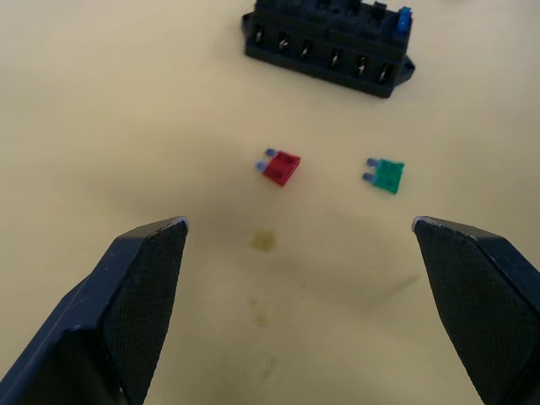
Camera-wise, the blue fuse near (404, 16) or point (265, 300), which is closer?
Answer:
point (265, 300)
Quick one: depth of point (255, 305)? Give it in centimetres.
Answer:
12.5
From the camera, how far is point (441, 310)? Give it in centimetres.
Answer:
8.8
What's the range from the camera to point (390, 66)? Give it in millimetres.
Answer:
194
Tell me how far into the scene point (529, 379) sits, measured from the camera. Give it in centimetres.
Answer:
5.9
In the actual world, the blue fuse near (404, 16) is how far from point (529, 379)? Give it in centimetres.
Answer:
19.5
